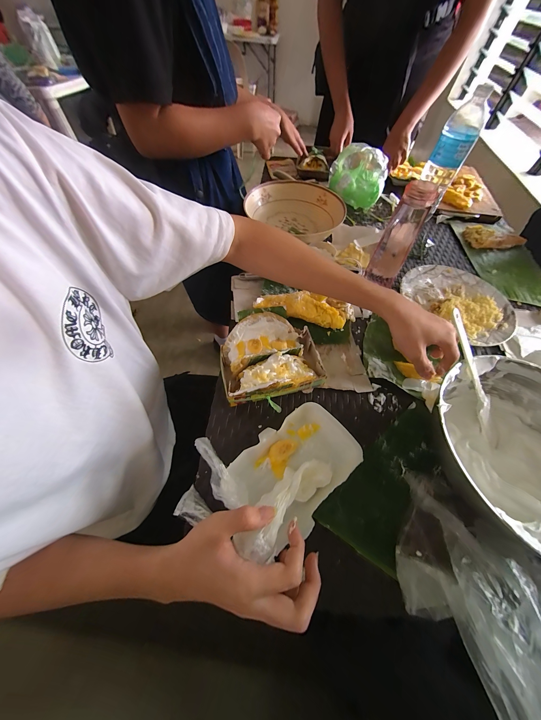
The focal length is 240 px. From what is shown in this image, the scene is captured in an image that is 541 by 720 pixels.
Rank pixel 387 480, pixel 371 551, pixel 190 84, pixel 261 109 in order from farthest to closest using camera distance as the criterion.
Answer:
pixel 261 109 → pixel 190 84 → pixel 387 480 → pixel 371 551

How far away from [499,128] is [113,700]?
334.1cm

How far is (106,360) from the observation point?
27.2 centimetres

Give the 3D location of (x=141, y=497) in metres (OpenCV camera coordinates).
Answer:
(-0.226, 0.241, 0.413)

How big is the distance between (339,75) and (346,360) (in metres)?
0.965

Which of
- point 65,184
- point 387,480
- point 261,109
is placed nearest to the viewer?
point 65,184

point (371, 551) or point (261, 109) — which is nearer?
point (371, 551)

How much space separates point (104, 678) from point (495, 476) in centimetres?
107.3

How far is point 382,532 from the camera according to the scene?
29.1 cm

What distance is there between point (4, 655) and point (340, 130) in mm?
1829

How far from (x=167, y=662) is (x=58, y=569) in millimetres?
826

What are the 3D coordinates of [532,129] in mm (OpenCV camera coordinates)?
(1585, -1394, 1423)

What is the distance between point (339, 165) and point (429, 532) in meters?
0.854

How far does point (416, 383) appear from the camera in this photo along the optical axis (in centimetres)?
39.8

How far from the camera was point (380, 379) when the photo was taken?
401 millimetres

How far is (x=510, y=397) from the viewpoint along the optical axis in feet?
1.196

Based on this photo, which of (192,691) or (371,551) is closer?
(371,551)

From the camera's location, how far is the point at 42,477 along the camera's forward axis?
22.8 centimetres

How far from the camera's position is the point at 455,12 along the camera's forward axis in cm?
68.9

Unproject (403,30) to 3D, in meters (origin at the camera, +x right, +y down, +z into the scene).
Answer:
(0.404, -0.999, 0.713)

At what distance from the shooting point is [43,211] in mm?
195

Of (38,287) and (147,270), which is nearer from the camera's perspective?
(38,287)

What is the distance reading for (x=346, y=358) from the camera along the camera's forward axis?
0.426 metres
